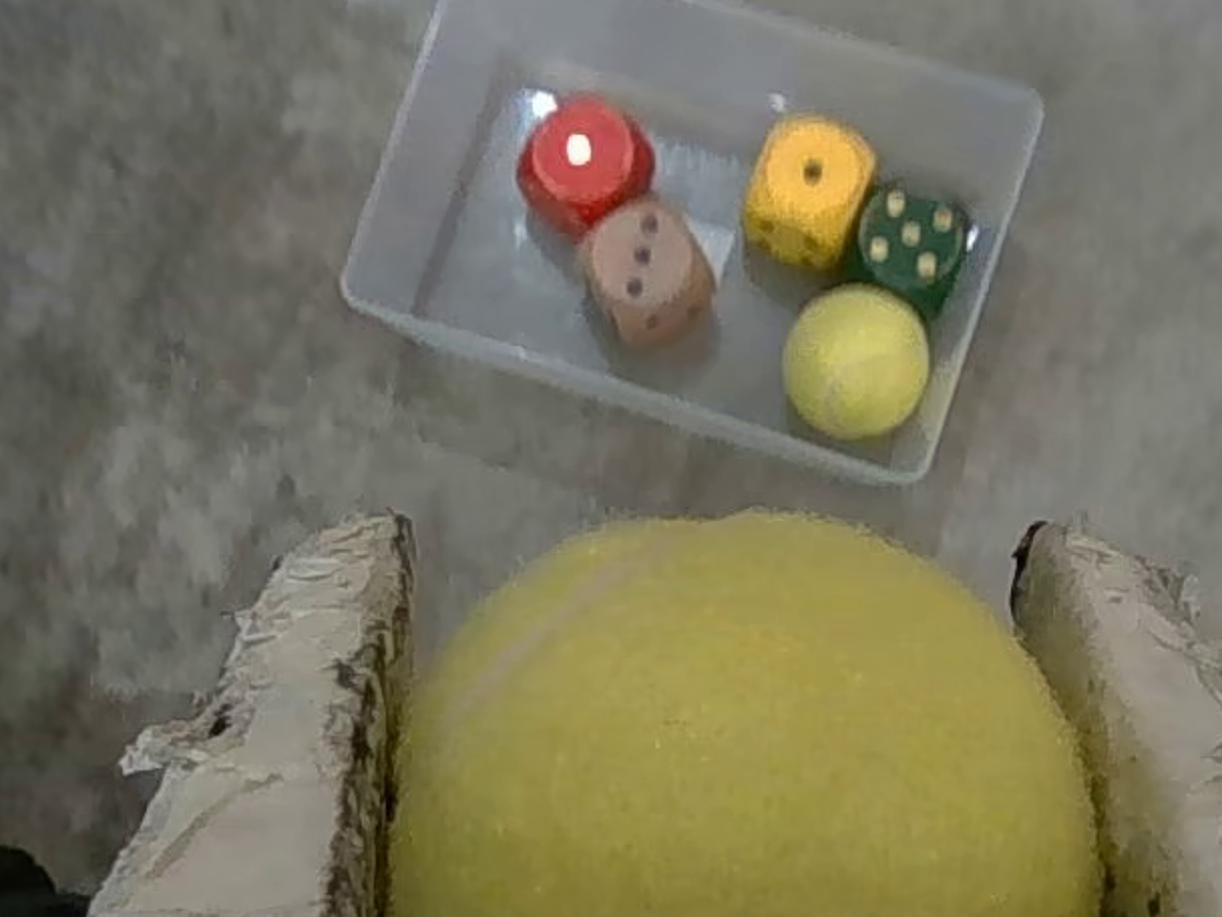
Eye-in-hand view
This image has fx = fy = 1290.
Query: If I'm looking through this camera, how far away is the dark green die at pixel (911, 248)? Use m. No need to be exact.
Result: Roughly 0.56 m.
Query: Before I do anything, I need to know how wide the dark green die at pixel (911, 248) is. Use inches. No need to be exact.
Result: Roughly 2 in.
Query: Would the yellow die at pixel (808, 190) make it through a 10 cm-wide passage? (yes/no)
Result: Yes.
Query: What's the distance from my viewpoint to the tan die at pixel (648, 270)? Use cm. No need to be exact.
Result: Roughly 57 cm.
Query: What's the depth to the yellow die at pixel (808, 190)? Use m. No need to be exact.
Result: Roughly 0.57 m.
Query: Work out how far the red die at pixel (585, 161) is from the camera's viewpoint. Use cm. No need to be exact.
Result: Roughly 57 cm.
